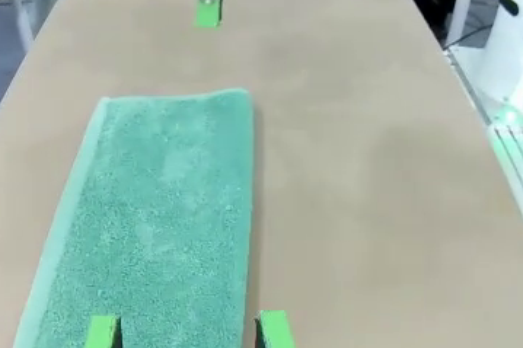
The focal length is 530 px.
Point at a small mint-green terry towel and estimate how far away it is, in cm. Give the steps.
Position in the image: (147, 245)
Opposite edges: (52, 227), (248, 241)
Size in pixels = sqrt((248 - 52)^2 + (241 - 227)^2) = 196 px
Actual size ≈ 18.4 cm
Distance = focal length * actual size / size in pixels = 530 * 18.4 / 196 = 49.8 cm
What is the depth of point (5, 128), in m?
0.602
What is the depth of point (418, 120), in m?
0.577
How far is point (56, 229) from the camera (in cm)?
49.1
